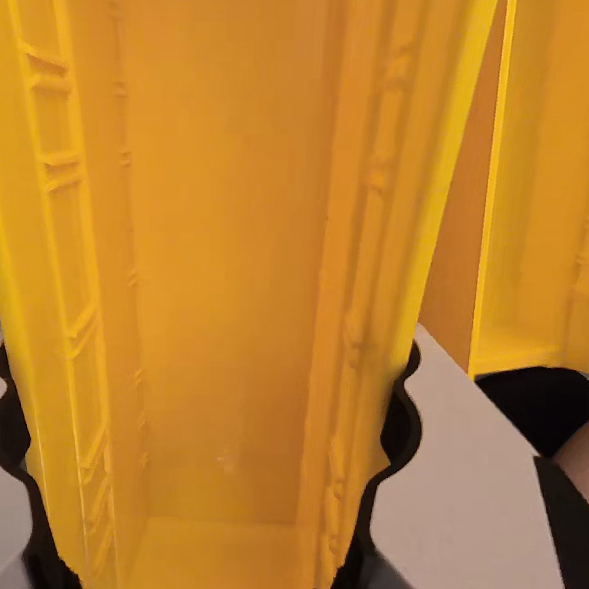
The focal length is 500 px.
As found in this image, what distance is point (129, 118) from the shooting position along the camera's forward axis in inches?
7.47

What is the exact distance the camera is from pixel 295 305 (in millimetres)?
220

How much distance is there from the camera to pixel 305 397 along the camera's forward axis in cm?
23.2

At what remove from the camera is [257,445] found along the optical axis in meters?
0.236

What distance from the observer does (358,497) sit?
0.482ft

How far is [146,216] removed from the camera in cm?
20.2

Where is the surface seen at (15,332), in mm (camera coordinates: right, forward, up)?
(-68, 112, -9)

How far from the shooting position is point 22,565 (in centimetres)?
5.9

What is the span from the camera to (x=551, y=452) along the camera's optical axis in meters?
0.466

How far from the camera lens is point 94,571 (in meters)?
0.163
